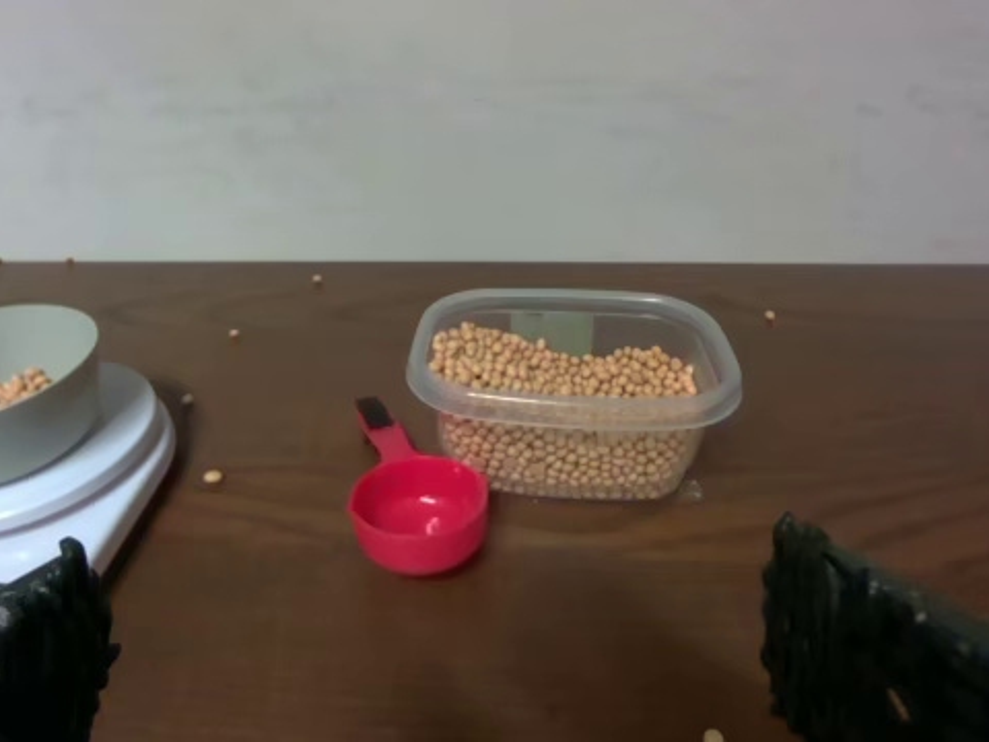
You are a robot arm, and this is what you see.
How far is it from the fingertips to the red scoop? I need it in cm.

approx. 24.1 centimeters

